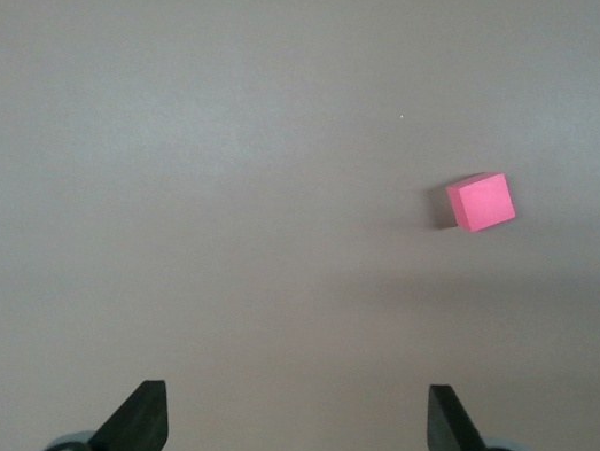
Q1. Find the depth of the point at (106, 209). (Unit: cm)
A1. 64.9

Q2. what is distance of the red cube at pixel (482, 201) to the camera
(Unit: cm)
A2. 54.9

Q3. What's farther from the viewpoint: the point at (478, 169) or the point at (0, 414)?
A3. point at (0, 414)

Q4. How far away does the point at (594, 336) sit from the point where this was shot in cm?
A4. 62.1

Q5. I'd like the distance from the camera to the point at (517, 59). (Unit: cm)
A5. 58.0

